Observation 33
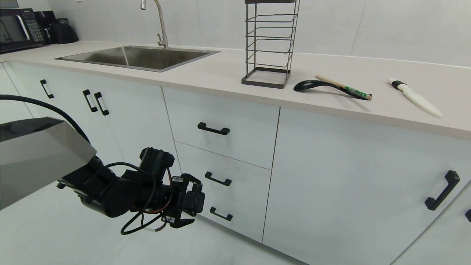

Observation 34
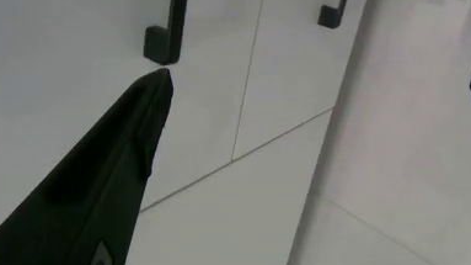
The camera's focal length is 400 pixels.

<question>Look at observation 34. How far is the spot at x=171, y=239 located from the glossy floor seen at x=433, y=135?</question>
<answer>roughly 0.419 m</answer>
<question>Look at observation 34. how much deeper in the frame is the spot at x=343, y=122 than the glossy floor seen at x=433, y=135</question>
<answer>roughly 0.091 m</answer>
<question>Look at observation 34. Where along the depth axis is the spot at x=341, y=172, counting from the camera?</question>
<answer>roughly 0.695 m</answer>
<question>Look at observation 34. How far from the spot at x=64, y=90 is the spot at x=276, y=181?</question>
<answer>roughly 0.286 m</answer>
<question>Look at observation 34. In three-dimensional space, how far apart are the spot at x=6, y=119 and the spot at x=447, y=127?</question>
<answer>roughly 0.543 m</answer>
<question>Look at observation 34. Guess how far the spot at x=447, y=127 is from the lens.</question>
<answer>roughly 0.558 m</answer>
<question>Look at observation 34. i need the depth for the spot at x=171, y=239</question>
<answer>roughly 0.368 m</answer>
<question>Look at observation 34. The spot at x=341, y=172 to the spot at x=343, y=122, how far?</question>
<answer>roughly 0.092 m</answer>
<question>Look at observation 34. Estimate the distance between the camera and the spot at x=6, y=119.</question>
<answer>roughly 0.222 m</answer>
